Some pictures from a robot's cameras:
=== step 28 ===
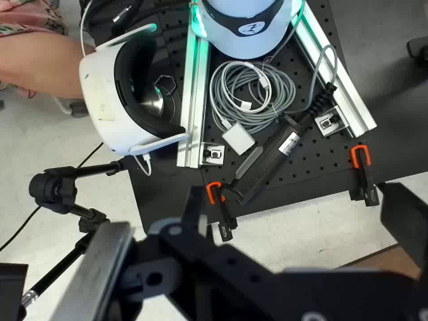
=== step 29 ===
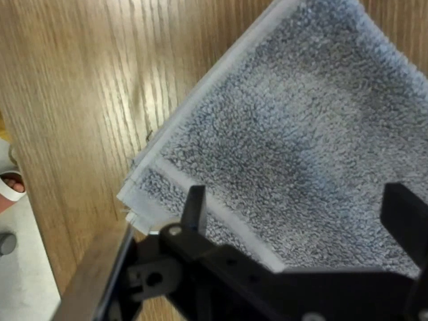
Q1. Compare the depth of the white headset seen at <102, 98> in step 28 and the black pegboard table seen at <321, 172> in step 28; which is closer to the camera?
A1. The white headset

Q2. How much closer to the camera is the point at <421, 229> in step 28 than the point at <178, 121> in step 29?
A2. 70 millimetres

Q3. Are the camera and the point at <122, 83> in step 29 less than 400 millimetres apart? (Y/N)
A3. Y

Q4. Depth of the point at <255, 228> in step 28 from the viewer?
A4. Around 1284 millimetres

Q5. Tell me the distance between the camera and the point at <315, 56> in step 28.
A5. Around 546 millimetres

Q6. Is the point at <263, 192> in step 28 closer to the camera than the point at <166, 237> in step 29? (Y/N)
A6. N

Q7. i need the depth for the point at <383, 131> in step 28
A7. Around 556 millimetres

